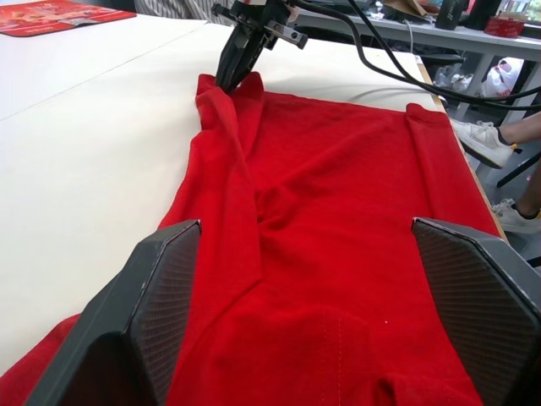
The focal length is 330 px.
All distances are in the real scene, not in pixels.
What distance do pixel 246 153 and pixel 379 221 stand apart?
11.3 cm

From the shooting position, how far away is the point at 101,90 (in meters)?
0.361

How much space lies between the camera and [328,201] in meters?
0.226

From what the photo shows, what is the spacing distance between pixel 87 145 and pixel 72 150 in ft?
0.040

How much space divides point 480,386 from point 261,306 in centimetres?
9.8

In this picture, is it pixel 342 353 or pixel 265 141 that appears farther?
pixel 265 141

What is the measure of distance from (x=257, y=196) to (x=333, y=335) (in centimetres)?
10.5

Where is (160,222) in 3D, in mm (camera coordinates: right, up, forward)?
(-65, -12, 195)

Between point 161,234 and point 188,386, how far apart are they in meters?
0.075

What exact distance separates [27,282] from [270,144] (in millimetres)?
191

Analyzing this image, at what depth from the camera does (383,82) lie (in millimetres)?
461

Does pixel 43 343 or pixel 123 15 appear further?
pixel 123 15

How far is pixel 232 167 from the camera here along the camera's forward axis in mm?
242

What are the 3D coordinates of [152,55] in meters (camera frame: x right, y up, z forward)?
(-0.172, 0.214, 0.481)

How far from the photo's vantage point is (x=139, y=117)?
314mm

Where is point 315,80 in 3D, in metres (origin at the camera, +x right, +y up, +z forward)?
(0.060, 0.162, 0.442)

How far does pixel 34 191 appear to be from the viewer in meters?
0.213

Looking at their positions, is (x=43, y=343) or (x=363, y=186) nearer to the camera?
(x=43, y=343)

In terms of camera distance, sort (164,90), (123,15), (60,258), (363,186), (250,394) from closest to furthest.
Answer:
(250,394) < (60,258) < (363,186) < (164,90) < (123,15)

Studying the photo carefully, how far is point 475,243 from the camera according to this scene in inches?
2.91

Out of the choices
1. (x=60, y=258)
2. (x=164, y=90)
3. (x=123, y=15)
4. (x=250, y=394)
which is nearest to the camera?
(x=250, y=394)

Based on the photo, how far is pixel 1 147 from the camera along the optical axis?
25.3 centimetres

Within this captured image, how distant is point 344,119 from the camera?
0.338 metres
